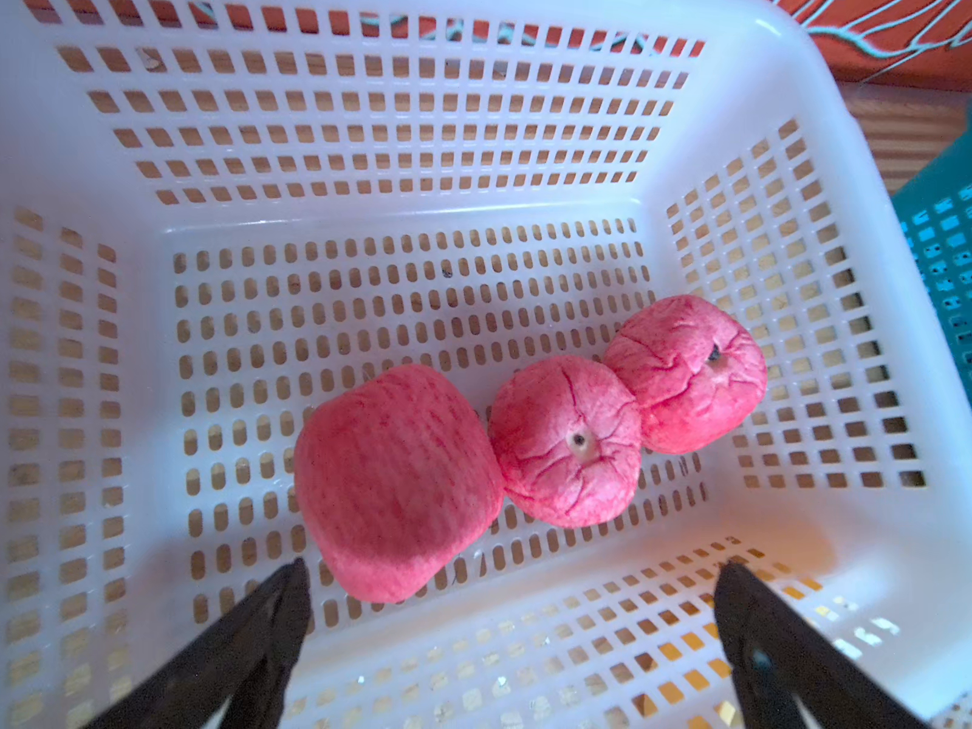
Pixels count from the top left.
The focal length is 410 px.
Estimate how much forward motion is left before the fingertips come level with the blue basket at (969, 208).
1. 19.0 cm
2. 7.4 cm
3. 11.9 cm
1

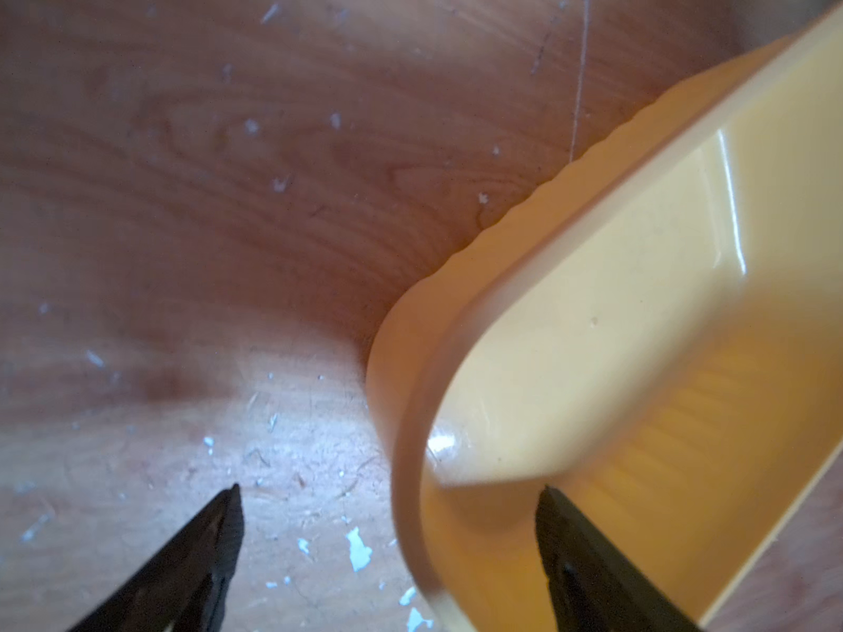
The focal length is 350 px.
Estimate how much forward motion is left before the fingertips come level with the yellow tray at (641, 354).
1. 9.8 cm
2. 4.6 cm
1

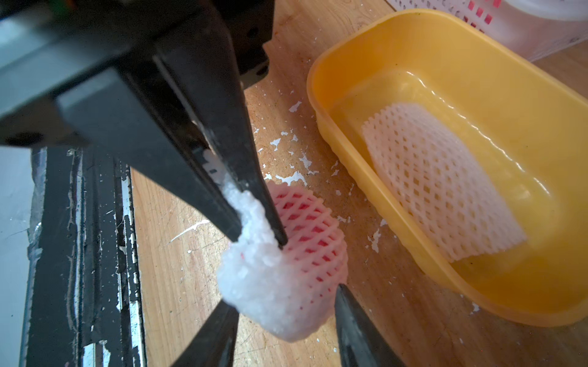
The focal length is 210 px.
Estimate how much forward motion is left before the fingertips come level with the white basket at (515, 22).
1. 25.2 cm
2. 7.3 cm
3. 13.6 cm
3

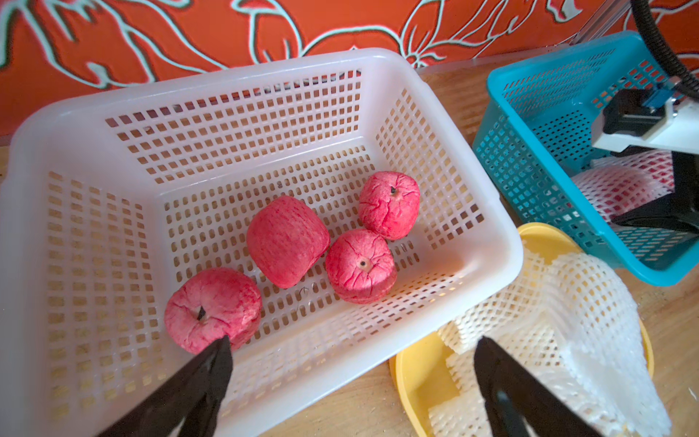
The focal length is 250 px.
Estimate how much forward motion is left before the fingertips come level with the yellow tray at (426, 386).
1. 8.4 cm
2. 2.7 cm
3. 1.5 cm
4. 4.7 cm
1

